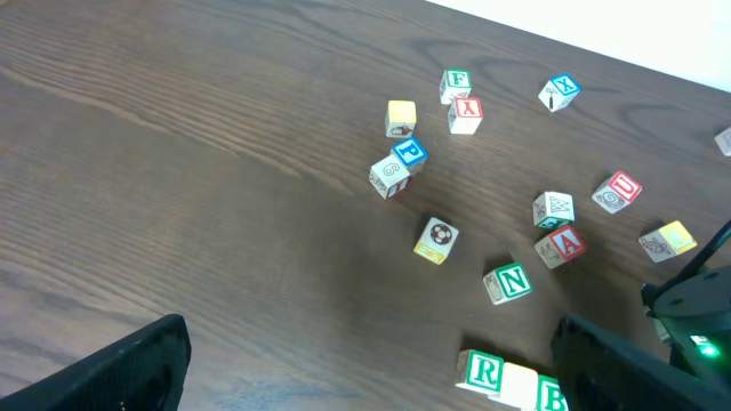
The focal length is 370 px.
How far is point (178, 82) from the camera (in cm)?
44.6
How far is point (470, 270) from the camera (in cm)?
37.6
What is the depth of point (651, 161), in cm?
45.9
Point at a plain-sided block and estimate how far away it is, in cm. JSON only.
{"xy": [438, 239], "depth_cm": 35.4}
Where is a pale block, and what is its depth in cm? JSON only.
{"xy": [402, 109], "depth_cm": 42.0}
